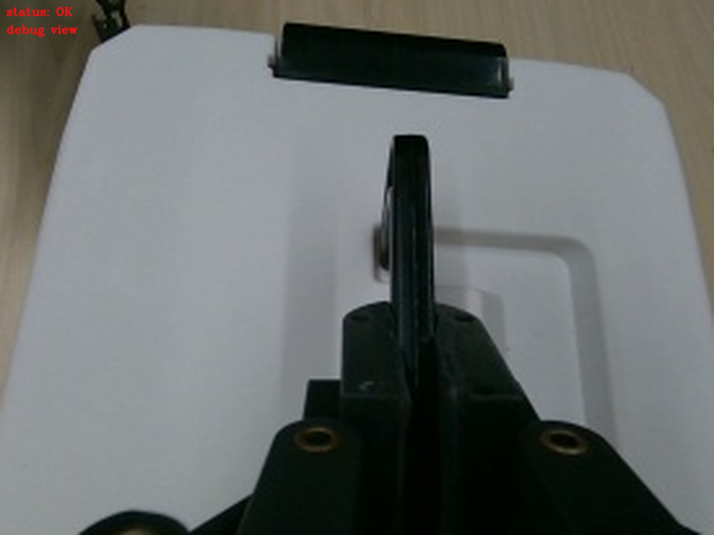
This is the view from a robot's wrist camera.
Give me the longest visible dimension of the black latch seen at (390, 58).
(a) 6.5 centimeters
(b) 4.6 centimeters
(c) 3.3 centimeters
a
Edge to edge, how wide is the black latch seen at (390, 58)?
1.4 centimeters
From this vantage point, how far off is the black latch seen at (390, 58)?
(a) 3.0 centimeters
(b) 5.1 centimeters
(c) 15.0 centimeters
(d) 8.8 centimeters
c
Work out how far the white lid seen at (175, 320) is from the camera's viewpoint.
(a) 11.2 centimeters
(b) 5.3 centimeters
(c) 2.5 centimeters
a
